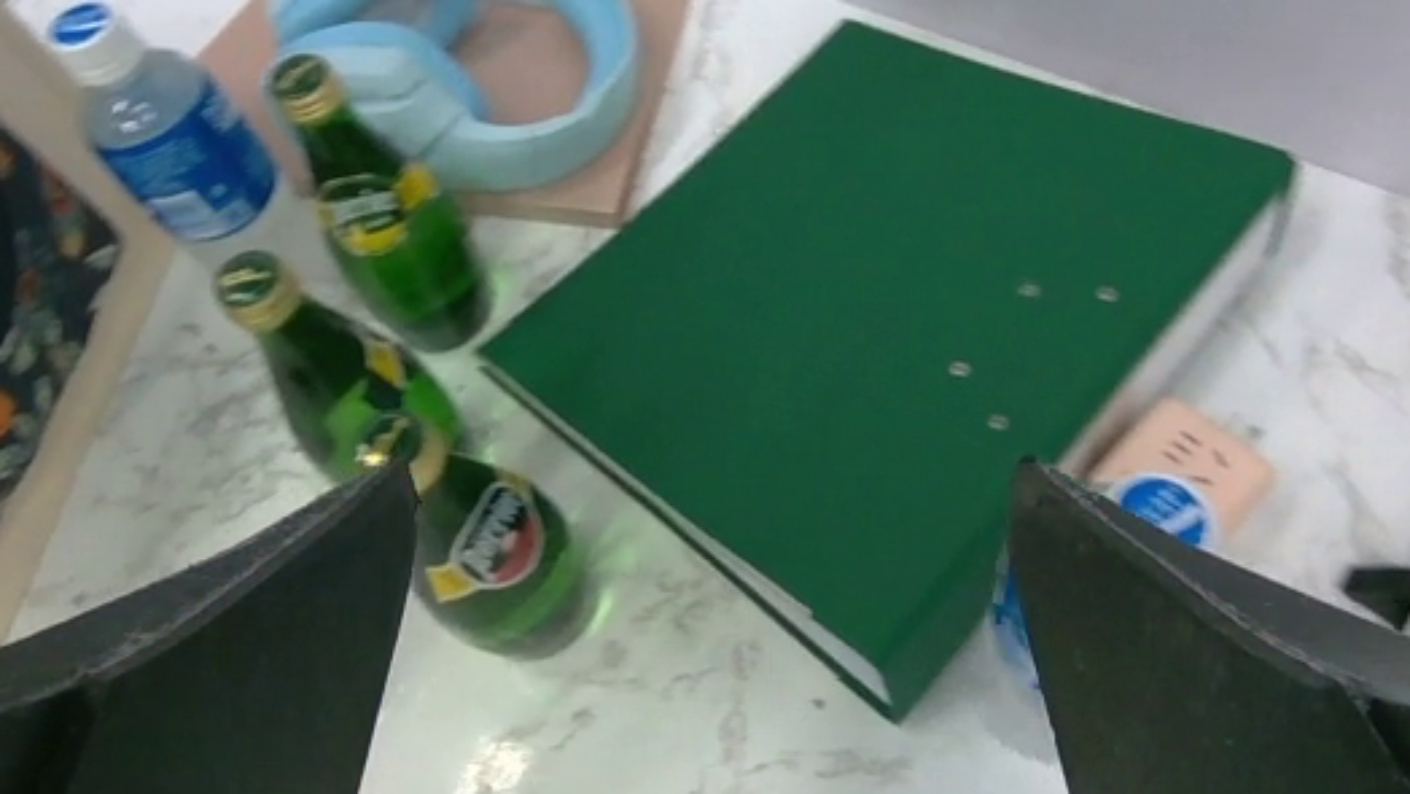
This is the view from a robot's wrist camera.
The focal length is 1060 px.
If the bottle cap at (100,49) were moved slightly leftward in the frame, would it get farther from the green-capped bottle at (394,230) in the image?
Yes.
Which of the green-capped bottle at (394,230) or the bottle cap at (100,49) would a compact lightbox more easily hold for photographing?
The bottle cap.
If objects were handed over in order from the top of the image to the bottom, which of the bottle cap at (100,49) or the green-capped bottle at (394,230) would be handed over last?
The green-capped bottle.
Shove the bottle cap at (100,49) toward the green-capped bottle at (394,230): does it go left or right in this picture?
Right.
To fill a windowsill from end to end, which would you need a smaller number of, the green-capped bottle at (394,230) or the bottle cap at (100,49)?
The green-capped bottle.
